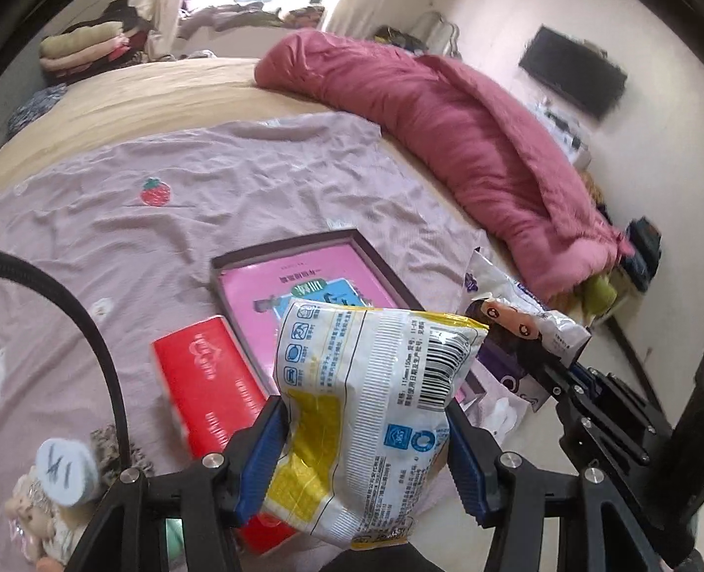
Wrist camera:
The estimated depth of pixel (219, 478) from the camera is 6.2 cm.
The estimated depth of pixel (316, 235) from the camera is 42.0 cm.
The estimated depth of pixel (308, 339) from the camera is 9.9 cm.
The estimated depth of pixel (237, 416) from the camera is 18.6 cm.
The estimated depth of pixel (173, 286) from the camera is 32.6 cm.
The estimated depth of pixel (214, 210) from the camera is 42.1 cm.
